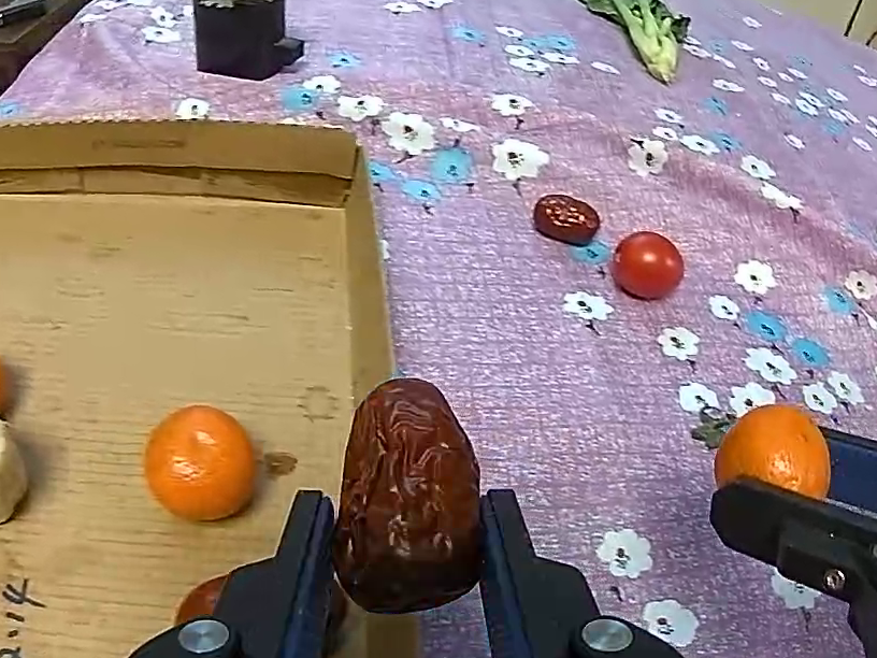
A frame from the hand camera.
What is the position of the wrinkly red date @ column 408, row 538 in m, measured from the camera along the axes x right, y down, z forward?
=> (0.001, 0.032, 0.104)
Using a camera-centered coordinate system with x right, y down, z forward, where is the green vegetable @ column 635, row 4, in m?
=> (0.204, -0.293, 0.505)
